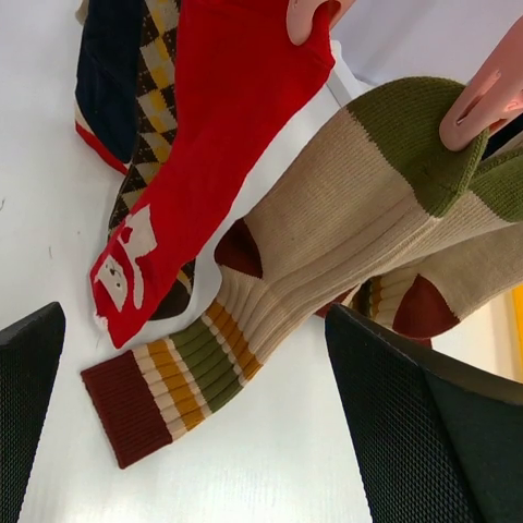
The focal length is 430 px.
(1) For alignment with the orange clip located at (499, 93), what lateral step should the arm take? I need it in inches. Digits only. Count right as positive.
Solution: 4
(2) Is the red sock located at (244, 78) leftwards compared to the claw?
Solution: No.
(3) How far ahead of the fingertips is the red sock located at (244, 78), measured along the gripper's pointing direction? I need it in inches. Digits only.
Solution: 4
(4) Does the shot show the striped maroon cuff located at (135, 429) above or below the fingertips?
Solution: Below.
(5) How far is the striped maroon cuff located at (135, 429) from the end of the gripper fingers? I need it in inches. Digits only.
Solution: 7
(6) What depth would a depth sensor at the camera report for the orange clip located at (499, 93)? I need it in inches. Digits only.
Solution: 5
